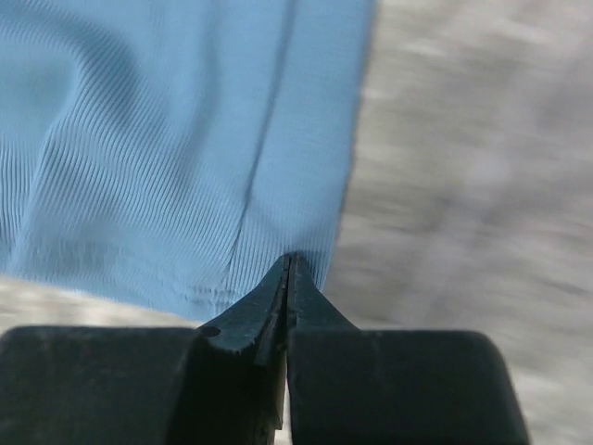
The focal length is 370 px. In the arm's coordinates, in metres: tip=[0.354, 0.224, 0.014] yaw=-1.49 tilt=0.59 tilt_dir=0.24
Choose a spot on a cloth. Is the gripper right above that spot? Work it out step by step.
Cloth: pixel (176, 132)
Going straight down, the gripper lands at: (291, 265)
Error right in the image ≈ -0.042 m
Error up in the image ≈ 0.054 m
Image right, in the arm's axes = (cos(yaw), sin(yaw)) = (cos(-1.49), sin(-1.49)) = (0.081, -0.997)
Image up, in the arm's axes = (-sin(yaw), cos(yaw)) = (0.997, 0.081)
Move = error right · image right + error up · image up = -0.042 · (0.081, -0.997) + 0.054 · (0.997, 0.081) = (0.050, 0.046) m
New position = tip + move = (0.354, 0.224) + (0.050, 0.046) = (0.404, 0.270) m
Length of the move = √(0.050² + 0.046²) = 0.068 m
Lined up (within 0.02 m)? 0.068 ≥ 0.02, so no
